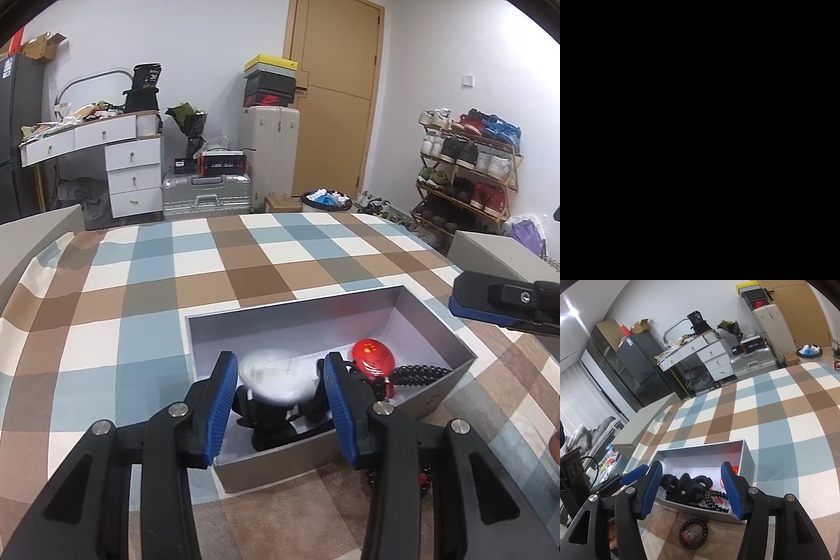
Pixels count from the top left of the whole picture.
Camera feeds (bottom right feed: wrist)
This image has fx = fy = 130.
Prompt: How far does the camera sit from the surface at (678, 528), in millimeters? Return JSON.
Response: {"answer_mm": 162}

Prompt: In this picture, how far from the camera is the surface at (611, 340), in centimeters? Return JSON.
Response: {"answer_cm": 171.0}

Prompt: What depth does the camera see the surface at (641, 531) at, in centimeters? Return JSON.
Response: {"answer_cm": 17.7}

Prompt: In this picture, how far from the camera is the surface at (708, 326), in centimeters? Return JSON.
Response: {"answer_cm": 135.4}

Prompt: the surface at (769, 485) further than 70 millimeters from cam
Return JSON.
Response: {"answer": true}

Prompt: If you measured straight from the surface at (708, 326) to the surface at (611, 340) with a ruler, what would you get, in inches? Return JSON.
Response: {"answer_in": 69.6}

